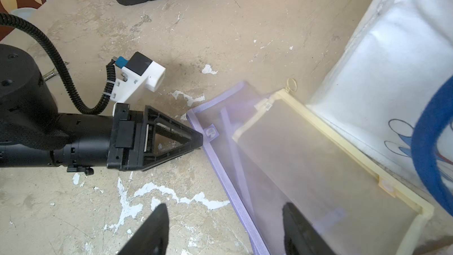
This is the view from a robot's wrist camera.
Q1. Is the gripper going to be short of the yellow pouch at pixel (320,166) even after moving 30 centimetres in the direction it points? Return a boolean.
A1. False

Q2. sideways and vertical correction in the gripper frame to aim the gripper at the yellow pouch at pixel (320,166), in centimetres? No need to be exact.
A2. Right: 13 centimetres and down: 10 centimetres

